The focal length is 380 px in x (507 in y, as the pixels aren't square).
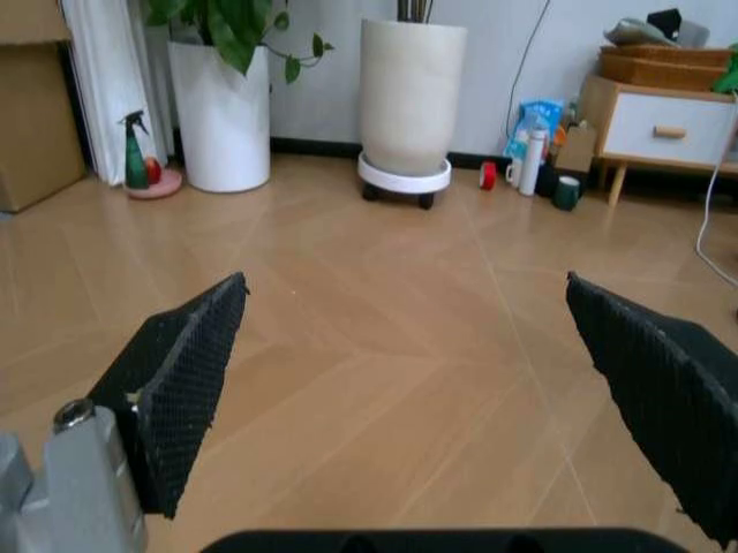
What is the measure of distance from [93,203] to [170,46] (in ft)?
1.720

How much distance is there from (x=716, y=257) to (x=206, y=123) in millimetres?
1953

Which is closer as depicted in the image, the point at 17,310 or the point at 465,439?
the point at 465,439

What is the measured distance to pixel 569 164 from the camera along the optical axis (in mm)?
1651

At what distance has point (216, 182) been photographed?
1503 mm

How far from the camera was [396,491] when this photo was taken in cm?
64.0

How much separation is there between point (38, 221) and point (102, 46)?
1.717ft

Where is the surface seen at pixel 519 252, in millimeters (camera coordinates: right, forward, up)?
(541, 1300, 69)

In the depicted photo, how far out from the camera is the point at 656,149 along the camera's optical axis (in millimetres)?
1562

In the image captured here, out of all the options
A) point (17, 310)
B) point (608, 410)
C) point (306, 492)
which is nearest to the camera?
point (306, 492)

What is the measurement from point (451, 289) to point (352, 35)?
1.177m

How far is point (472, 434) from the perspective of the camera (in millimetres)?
736

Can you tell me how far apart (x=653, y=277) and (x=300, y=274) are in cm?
116.9

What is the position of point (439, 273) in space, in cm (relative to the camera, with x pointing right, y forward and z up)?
(23.5, 117.2, 1.3)

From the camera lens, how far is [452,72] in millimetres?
1360

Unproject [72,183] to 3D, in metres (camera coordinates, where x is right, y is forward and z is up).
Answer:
(-1.181, 1.485, 0.289)

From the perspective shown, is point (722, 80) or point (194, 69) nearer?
point (194, 69)

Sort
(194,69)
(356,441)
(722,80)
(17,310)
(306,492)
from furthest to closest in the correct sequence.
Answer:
(722,80) > (194,69) > (17,310) > (356,441) > (306,492)

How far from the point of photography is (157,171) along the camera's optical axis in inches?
59.97

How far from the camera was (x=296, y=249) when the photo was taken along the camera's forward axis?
1.222m

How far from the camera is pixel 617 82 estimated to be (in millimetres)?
1545

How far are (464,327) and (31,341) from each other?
1028 millimetres
